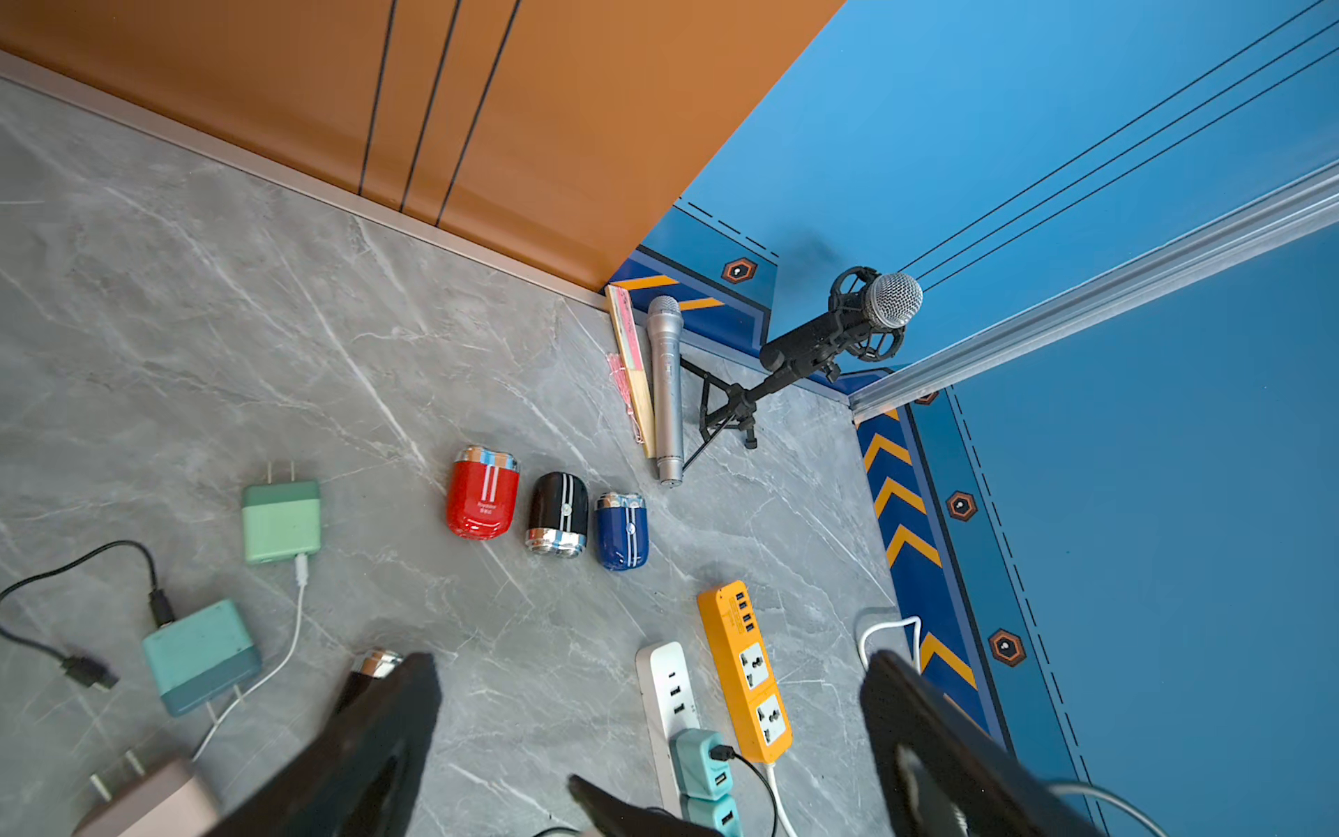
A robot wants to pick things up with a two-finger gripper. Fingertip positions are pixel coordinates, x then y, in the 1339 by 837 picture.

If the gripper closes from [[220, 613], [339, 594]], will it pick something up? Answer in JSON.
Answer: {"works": false, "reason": "slips"}

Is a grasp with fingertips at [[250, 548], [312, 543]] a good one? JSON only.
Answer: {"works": false, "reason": "too_narrow"}

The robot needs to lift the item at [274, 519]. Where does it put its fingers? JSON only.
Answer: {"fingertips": [[222, 548], [337, 533]]}

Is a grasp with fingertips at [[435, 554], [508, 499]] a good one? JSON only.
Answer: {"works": false, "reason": "finger_hits_object"}

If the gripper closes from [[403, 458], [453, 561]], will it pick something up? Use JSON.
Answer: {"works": false, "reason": "slips"}

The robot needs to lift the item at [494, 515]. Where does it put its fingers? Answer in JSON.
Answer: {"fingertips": [[434, 491], [519, 506]]}

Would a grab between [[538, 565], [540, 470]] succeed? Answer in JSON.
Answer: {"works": true}

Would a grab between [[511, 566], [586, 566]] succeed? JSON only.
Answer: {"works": false, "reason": "slips"}

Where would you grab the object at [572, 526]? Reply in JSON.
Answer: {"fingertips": [[538, 473], [575, 564]]}

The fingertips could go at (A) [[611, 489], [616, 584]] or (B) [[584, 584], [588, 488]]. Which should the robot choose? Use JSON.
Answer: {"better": "A", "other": "slips"}

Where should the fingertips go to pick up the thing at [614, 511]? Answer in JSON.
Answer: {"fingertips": [[591, 494], [637, 573]]}

